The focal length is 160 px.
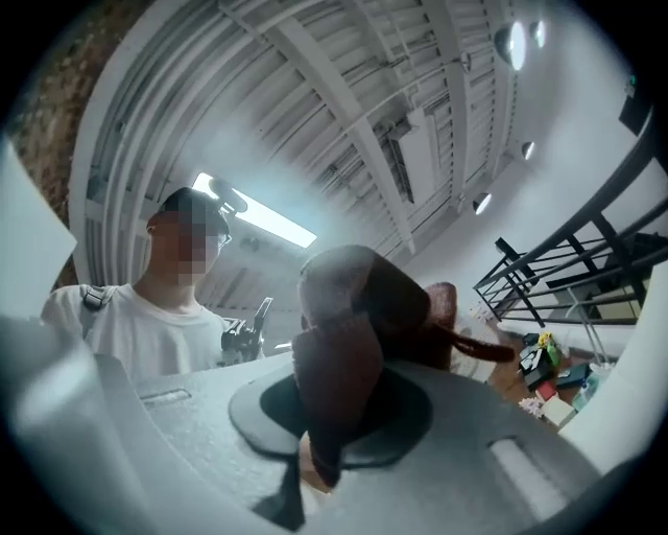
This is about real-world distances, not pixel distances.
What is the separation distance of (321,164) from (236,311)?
303.0 centimetres

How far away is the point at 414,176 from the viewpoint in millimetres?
1970

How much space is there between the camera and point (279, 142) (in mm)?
1235

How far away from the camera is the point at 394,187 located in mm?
2002

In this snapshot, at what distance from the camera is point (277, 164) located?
1394mm

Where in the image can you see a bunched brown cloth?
(350, 335)

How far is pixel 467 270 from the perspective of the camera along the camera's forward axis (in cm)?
348.0

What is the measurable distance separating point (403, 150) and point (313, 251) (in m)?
2.010

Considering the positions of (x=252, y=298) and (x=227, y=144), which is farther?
(x=252, y=298)

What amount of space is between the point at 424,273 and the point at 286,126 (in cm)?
442.4

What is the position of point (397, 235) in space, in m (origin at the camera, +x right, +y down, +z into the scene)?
(1.518, -0.843, 3.757)

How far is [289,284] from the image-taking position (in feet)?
10.240

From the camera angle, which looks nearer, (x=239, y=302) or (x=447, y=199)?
(x=239, y=302)

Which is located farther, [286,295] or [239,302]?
[286,295]

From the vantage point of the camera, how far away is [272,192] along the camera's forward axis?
63.26 inches

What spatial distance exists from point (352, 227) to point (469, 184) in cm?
400.6

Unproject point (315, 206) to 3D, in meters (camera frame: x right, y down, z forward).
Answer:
(-0.278, -0.850, 2.038)

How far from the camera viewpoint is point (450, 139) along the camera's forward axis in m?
2.010
